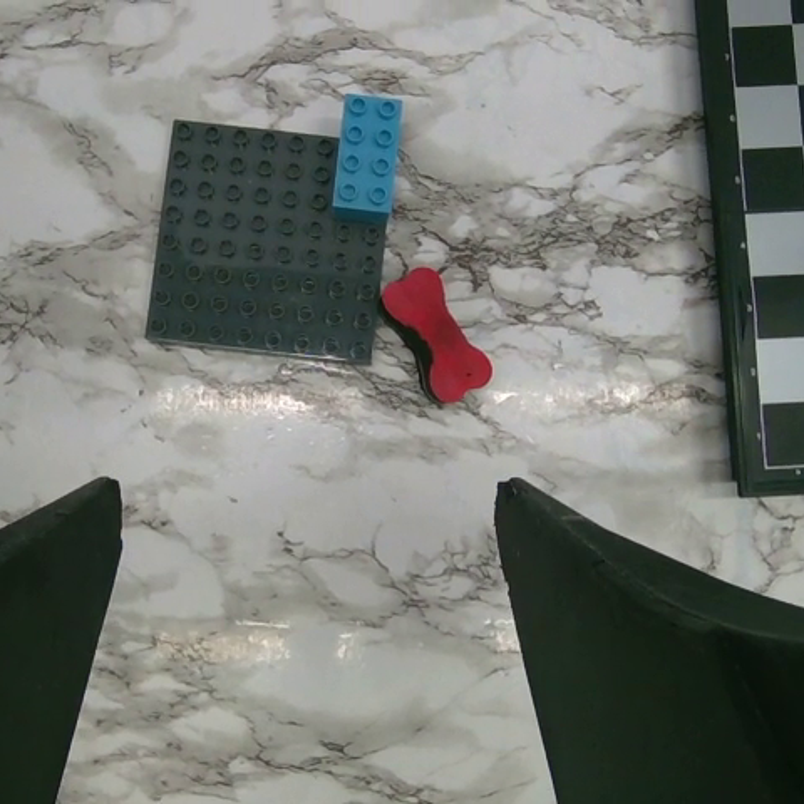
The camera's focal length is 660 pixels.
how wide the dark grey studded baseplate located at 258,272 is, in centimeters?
around 12.7 centimeters

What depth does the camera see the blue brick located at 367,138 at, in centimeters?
around 35.4 centimeters

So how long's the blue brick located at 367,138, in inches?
around 2.7 inches

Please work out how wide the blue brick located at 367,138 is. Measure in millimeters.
around 30 millimeters

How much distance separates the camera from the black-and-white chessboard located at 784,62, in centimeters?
around 36.7 centimeters

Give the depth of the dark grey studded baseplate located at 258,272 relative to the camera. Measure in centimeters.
around 37.0 centimeters

